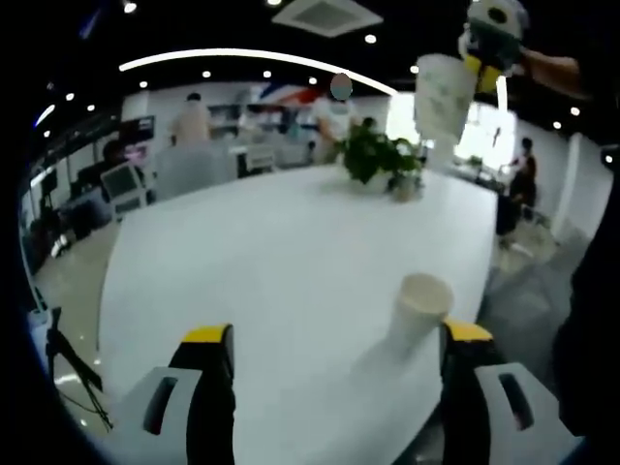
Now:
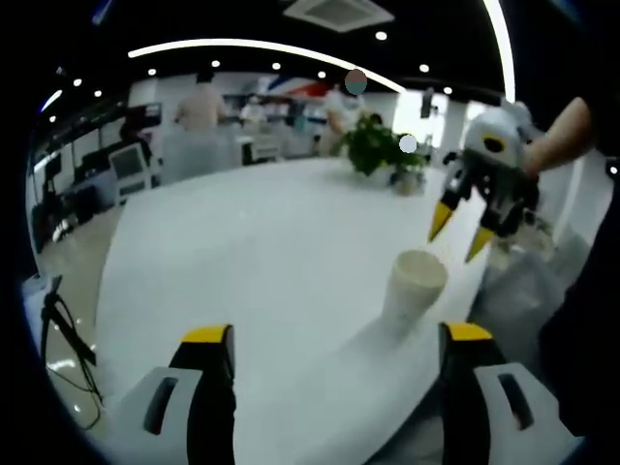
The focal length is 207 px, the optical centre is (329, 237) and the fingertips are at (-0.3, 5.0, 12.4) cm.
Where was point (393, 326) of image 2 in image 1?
[399, 346]
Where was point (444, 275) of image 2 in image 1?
[449, 298]
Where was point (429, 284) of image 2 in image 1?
[435, 310]
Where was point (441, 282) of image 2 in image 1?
[446, 307]
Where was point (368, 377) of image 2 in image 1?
[375, 397]
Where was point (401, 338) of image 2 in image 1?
[407, 356]
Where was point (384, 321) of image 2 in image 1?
[389, 342]
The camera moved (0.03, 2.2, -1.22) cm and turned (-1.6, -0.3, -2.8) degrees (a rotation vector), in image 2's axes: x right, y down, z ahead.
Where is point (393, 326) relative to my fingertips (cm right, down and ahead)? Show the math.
Same point in image 1: (399, 346)
Lens distortion: too large to triangulate
Depth ≈ 26.5 cm
Right of the camera ≈ 9.1 cm
Down from the camera ≈ 12.8 cm
From the fingertips = (right, down, depth) - fingertips = (9.1, 12.8, 26.5) - (-0.3, 5.0, 12.4) = (9.4, 7.8, 14.1) cm
Between the fingers? no
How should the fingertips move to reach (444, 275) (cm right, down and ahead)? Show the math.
Same point in image 1: (449, 298)
Lens distortion: too large to triangulate
Depth ≈ 22.4 cm
Right of the camera ≈ 14.1 cm
Down from the camera ≈ 4.7 cm
From the fingertips = (right, down, depth) - fingertips = (14.1, 4.7, 22.4) - (-0.3, 5.0, 12.4) = (14.4, -0.3, 10.0) cm
Between the fingers? no
